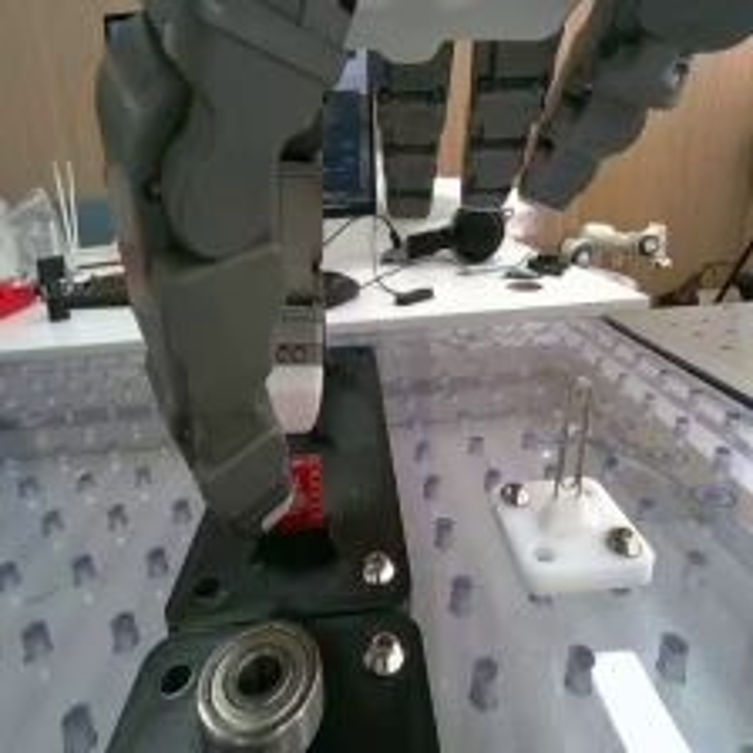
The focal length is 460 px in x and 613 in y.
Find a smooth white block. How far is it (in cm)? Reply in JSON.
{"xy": [579, 559], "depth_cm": 13.4}
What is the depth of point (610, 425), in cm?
21.6
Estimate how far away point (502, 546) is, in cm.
15.2
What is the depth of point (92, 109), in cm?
246.1
